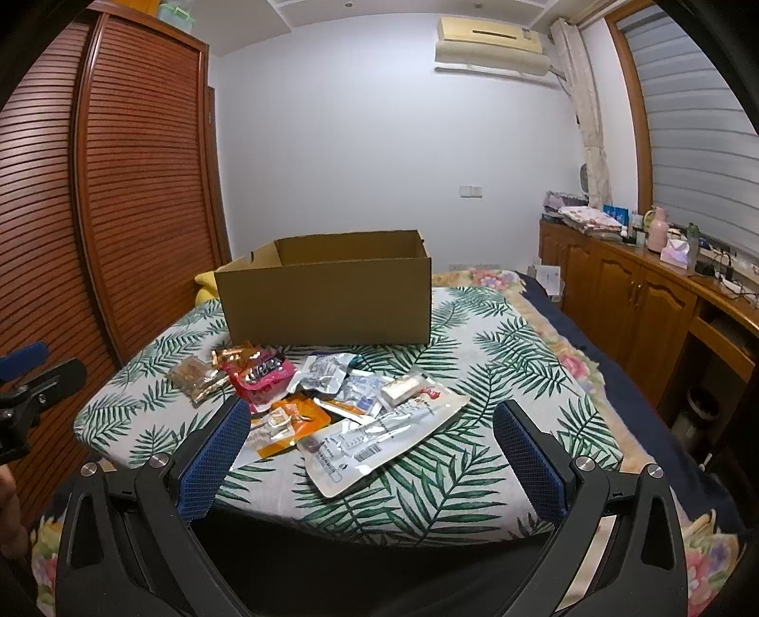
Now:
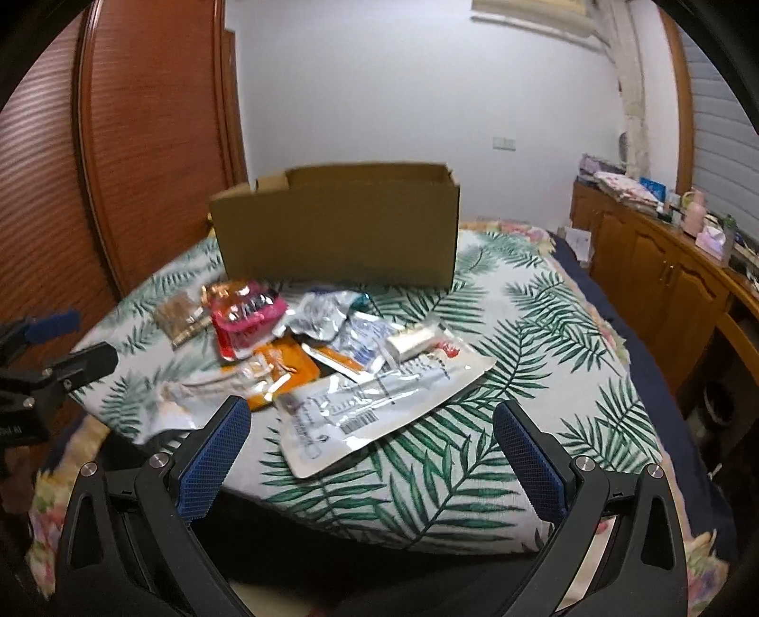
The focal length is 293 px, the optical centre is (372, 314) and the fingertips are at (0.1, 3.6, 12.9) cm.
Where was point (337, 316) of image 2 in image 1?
[338, 374]
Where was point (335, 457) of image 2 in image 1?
[352, 481]
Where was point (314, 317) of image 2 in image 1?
[320, 376]
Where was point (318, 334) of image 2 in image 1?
[325, 389]
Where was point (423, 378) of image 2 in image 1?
[414, 417]
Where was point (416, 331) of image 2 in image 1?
[404, 380]
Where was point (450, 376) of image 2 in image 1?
[434, 413]
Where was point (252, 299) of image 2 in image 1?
[264, 363]
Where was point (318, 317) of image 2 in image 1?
[324, 376]
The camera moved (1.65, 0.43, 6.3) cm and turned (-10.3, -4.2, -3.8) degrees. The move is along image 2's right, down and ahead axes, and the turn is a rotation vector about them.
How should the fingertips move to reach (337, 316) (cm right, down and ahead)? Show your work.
Same point in image 1: (338, 374)
Lens distortion: small
Corrected for the turn = (338, 374) rotated by (10.3, 4.2, 3.8) degrees = (358, 319)
Shift in x = 358 - 337 = 21 px
Pixels from centre = 358 - 372 = -14 px
Depth = (focal length * move right - pixels from centre * move ahead) / shift = (293 * 1.65 - (-14) * 6.3) / 21 = (483.45 - (-88.2)) / 21 = 571.65 / 21 = 27.2 cm
Right of the camera = (x - centre x) * depth / focal length = (337 - 372) * 27.2 / 293 = -3.2 cm
Down from the camera = (y - centre y) * depth / focal length = (316 - 314) * 27.2 / 293 = 0.2 cm
Offset = (right, down, depth) - fingertips = (-3.2, 0.2, 27.2) - (0.1, 3.6, 12.9) = (-3.3, -3.4, 14.3) cm
Between the fingers? no
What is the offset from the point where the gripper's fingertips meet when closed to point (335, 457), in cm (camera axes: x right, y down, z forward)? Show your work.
Same point in image 1: (352, 481)
Lens distortion: too large to triangulate
Depth ~ 15.9 cm
Right of the camera ~ -2.2 cm
Down from the camera ~ 8.5 cm
Offset = (right, down, depth) - fingertips = (-2.2, 8.5, 15.9) - (0.1, 3.6, 12.9) = (-2.3, 4.9, 3.0) cm
Between the fingers? no
